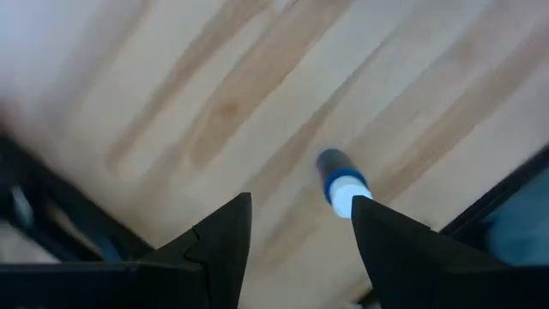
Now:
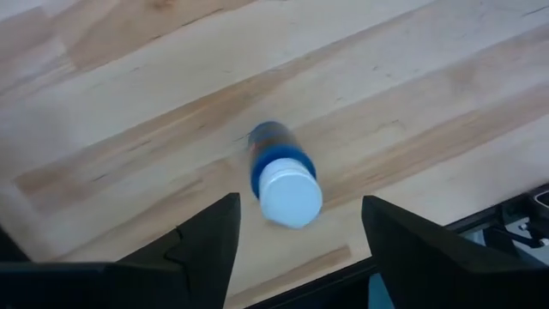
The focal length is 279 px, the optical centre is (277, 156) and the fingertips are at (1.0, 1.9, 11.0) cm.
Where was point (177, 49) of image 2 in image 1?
[250, 130]
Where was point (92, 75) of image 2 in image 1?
[208, 169]
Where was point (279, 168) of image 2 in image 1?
[337, 186]
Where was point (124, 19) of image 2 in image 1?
[213, 130]
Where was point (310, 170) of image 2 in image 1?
[360, 178]
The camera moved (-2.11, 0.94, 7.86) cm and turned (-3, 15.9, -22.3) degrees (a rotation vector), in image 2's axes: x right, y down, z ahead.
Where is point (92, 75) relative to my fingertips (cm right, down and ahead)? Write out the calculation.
Same point in image 1: (208, 169)
Lens distortion: small
Corrected for the turn = (208, 169) rotated by (3, -15.9, 22.3) degrees = (122, 109)
Parallax in y = 109 - 75 = 34 px
Pixels from centre = 109 - 156 = -47 px
Depth = (focal length · move down - pixels from centre · move ahead) / parallax = (279 · 0.94 - (-47) · 7.86) / 34 = (262.26 - (-369.42)) / 34 = 631.68 / 34 = 18.6 cm
Right of the camera ≈ -12.5 cm
Down from the camera ≈ -5.5 cm
Offset = (right, down, depth) - fingertips = (-12.5, -5.5, 18.6) - (1.0, 1.9, 11.0) = (-13.5, -7.4, 7.6) cm
Between the fingers? no
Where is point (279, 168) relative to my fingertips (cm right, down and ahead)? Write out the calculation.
Same point in image 1: (337, 186)
Lens distortion: small
Corrected for the turn = (337, 186) rotated by (3, -15.9, 22.3) degrees = (248, 177)
Parallax in x = 248 - 279 = -31 px
Pixels from centre = 248 - 277 = -29 px
Depth = (focal length · move right - pixels from centre · move ahead) / parallax = (279 · (-2.11) - (-29) · 7.86) / (-31) = (-588.69 - (-227.94)) / (-31) = -360.75 / (-31) = 11.6 cm
Right of the camera = (x - centre x) · depth / focal length = (279 - 277) · 11.6 / 279 = 0.1 cm
Down from the camera = (y - centre y) · depth / focal length = (168 - 156) · 11.6 / 279 = 0.5 cm
Offset = (right, down, depth) - fingertips = (0.1, 0.5, 11.6) - (1.0, 1.9, 11.0) = (-0.9, -1.4, 0.6) cm
Between the fingers? maybe
